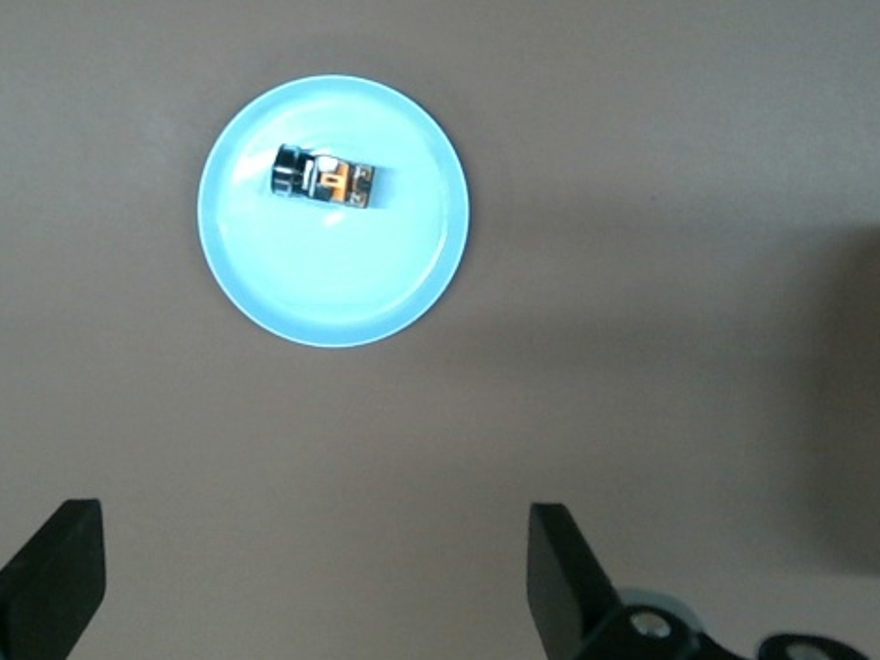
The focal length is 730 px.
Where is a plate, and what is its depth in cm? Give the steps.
Pixel: (336, 278)
Opposite edges: (236, 115), (430, 309)
Span in the image = √((430 - 236)² + (309 - 115)²) = 274 px
Real span ≈ 18.8 cm
Depth = focal length × real span / span in the image = 730 × 18.8 / 274 = 50.1 cm
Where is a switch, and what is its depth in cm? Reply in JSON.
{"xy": [329, 179], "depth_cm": 47.7}
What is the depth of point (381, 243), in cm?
50.9
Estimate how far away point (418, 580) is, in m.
0.543
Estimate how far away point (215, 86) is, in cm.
50.7
